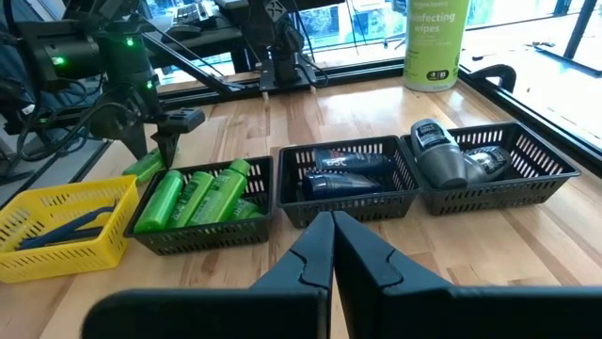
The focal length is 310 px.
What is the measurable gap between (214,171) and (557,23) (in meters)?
4.417

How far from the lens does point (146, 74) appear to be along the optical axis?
1.398 ft

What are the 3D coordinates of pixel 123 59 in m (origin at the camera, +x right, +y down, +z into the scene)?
(-0.239, -0.143, 0.394)

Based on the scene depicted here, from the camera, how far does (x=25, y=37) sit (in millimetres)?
324

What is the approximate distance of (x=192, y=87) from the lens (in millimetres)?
740

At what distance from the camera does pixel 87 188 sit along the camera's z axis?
0.387 meters

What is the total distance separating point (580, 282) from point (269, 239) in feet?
0.969

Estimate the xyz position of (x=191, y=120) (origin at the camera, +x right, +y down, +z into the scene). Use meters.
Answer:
(-0.167, -0.071, 0.439)

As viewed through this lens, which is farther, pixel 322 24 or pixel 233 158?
pixel 322 24

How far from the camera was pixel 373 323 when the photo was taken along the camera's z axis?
0.204 feet

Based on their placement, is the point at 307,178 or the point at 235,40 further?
the point at 235,40

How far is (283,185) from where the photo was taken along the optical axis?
358mm

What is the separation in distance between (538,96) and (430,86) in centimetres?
217.2

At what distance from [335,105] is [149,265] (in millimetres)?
421

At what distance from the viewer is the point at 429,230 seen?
33.2cm

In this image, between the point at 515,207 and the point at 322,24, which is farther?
the point at 322,24

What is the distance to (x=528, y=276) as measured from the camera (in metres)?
0.276

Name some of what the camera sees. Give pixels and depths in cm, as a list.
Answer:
- green bottle [141,165]: 46.4 cm
- green-bottle tray [203,231]: 31.1 cm
